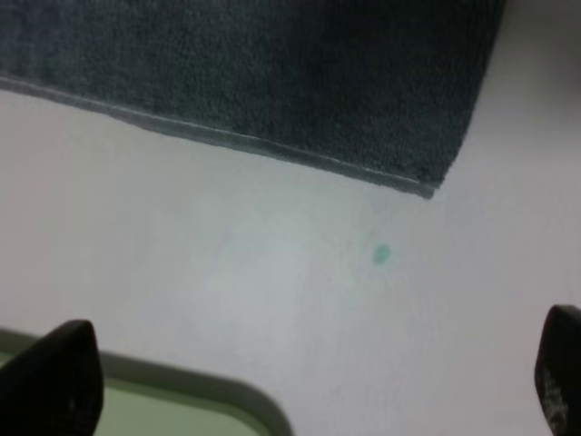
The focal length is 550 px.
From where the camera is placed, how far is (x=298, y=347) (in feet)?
0.82

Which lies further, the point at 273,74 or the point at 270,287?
the point at 270,287

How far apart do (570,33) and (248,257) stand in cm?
15.1

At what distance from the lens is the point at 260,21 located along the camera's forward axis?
21.2 cm

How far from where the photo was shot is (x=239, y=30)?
0.701ft

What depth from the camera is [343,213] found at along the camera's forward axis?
23.0 cm

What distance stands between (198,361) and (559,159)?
0.583 ft

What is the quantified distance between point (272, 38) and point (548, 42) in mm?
100

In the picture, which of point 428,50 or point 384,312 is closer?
point 428,50

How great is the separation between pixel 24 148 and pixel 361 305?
0.16 metres

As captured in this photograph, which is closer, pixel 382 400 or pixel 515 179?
pixel 515 179

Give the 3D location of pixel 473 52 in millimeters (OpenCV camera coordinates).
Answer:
(66, -59, 201)

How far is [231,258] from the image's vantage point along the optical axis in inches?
9.61

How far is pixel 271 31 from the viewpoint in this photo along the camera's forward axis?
21.2cm

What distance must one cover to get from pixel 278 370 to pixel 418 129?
0.412ft

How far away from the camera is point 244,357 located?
25.7 cm

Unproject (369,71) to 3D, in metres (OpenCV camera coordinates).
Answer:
(0.030, -0.054, 0.208)

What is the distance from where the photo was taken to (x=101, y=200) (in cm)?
24.8

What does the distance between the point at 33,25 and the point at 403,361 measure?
208 millimetres

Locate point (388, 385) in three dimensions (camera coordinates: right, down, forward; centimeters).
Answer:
(4.4, 7.6, 24.8)

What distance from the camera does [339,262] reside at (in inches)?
9.29
